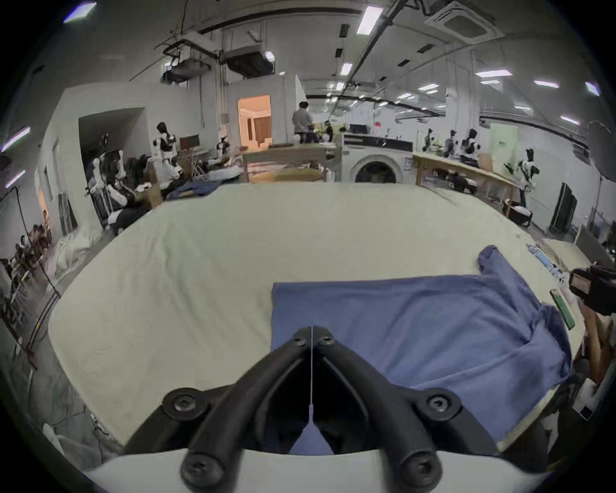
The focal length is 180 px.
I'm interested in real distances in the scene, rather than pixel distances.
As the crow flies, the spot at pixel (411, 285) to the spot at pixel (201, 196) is 930 mm.
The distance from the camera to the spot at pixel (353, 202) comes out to 678 mm.
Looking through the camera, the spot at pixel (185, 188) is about 825 mm away.
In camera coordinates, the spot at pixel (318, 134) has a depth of 2392 mm.
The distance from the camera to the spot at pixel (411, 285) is 292 mm.
